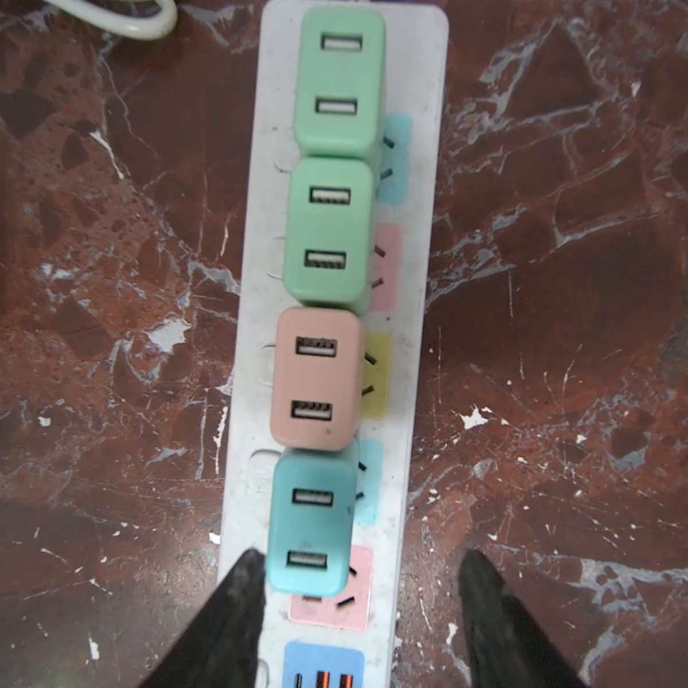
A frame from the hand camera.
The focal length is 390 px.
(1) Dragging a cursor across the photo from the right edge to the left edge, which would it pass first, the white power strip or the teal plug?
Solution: the white power strip
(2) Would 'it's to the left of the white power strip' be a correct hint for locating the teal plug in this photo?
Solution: yes
